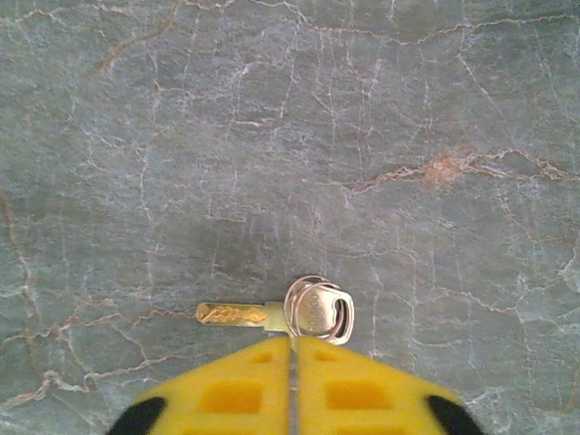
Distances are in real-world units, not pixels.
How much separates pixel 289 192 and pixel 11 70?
100 mm

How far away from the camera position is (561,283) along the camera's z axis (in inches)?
5.82

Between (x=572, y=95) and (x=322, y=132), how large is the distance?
104mm

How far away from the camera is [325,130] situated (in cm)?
13.9

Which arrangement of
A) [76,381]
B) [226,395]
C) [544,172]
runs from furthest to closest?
[544,172] > [76,381] > [226,395]

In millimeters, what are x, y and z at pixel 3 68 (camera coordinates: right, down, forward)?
(-94, -49, 126)

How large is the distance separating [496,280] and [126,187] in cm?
13.7

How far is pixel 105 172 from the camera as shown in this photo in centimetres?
12.9

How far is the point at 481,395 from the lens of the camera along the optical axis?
0.464 ft

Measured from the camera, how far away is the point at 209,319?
130 millimetres

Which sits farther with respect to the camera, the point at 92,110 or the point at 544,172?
the point at 544,172

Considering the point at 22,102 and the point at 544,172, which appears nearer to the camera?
the point at 22,102

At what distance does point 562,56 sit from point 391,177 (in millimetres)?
89

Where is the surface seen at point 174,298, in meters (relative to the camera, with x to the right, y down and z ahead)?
(-0.038, 0.027, 0.130)

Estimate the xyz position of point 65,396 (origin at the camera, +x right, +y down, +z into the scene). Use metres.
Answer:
(-0.071, 0.057, 0.124)

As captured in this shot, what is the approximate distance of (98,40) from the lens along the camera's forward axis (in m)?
0.13

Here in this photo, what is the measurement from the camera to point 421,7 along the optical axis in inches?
5.73

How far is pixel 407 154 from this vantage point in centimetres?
14.2

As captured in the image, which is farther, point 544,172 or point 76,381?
point 544,172

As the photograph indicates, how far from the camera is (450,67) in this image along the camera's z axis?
5.75 inches

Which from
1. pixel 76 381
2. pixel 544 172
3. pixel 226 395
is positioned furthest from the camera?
pixel 544 172

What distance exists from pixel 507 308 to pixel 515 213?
3.6 cm
